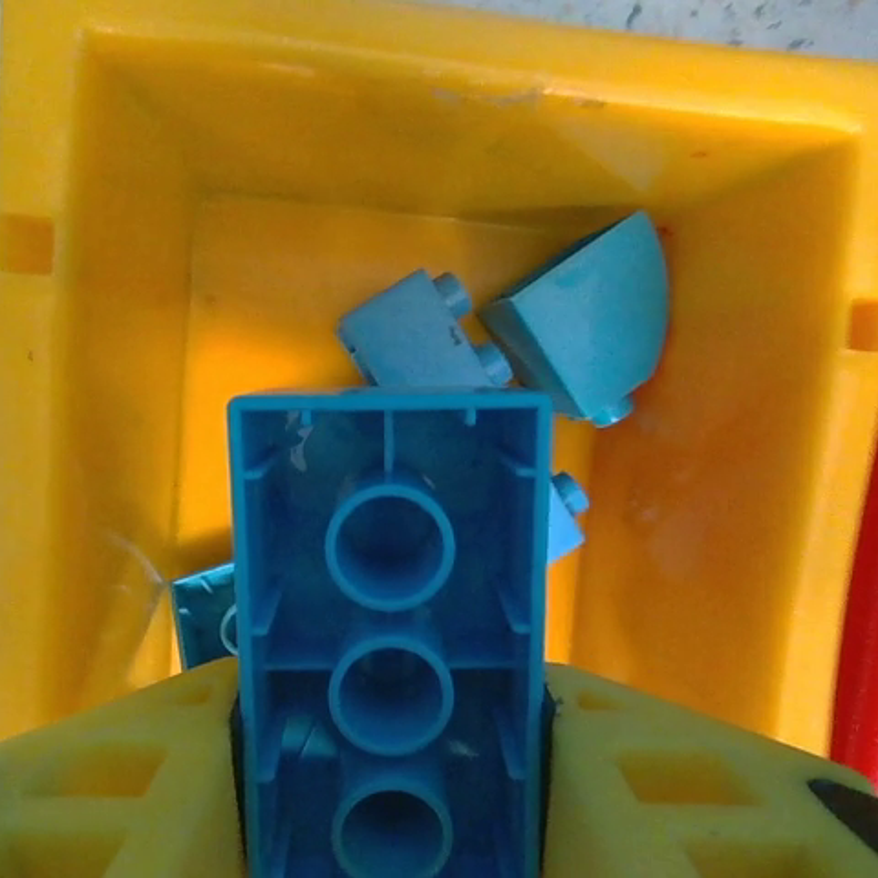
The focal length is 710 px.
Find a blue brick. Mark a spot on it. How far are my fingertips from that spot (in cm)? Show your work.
Where the fingertips would meet: pixel (393, 699), depth ≈ 9.3 cm
Blue brick: pixel (390, 511), depth ≈ 8.0 cm
Forward = object depth - fingertip depth = 8.0 - 9.3 = -1.3 cm
Right of the fingertips ≈ -0.1 cm
Down from the fingertips ≈ -2.6 cm
Total distance = √(forward² + right² + down²) = √((-1.3)² + (-0.1)² + (-2.6)²) = 2.9 cm
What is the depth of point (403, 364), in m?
0.135
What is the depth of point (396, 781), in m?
0.074
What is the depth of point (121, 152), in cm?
9.6
